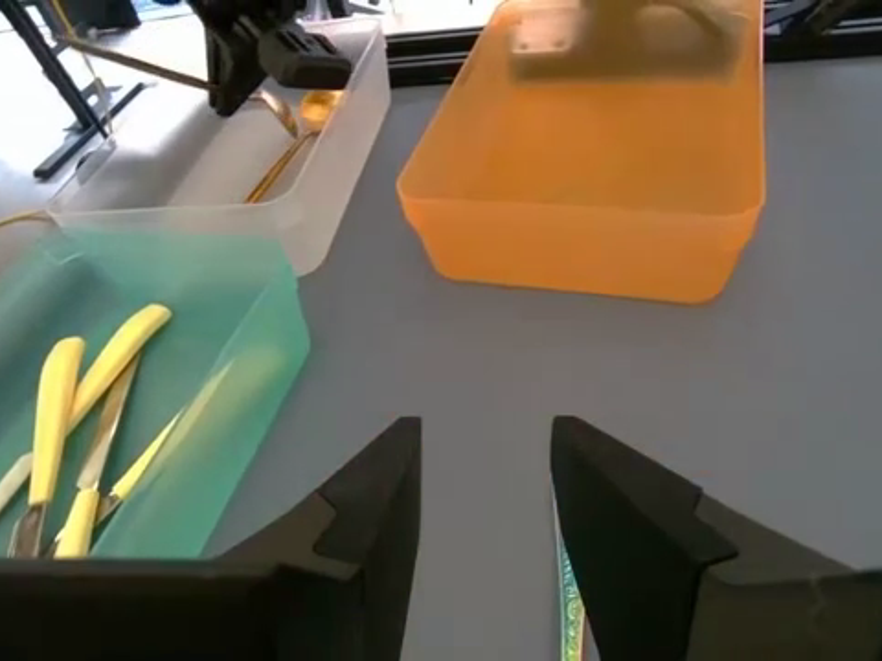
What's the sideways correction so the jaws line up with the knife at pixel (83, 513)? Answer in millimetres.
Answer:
182 millimetres left
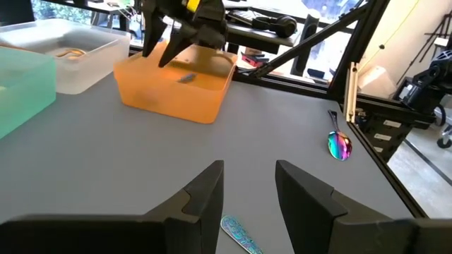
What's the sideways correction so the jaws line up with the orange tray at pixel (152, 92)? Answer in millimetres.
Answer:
128 millimetres left
